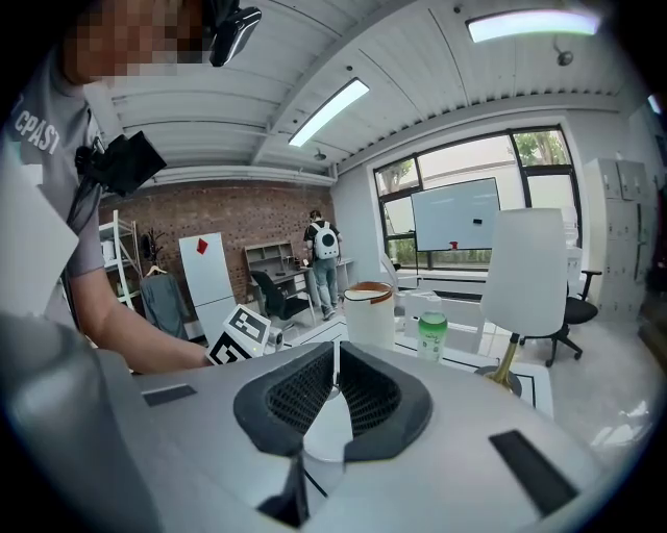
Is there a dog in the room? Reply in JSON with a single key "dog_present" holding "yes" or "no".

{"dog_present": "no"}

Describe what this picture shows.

A wide-angle view from a gripper shows a bright room with a white table holding a few containers, a person close by on the left, and another person with a white backpack standing near a desk at the back.

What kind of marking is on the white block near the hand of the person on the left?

It has bold black-and-white square patterns, like fiducial markers.

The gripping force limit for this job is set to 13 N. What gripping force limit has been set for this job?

13 N

From this vantage point, how far off is the brick wall seen at (210, 213)? Reply in plain English.

The brick wall seen at (210, 213) sits about 2.08 m away.

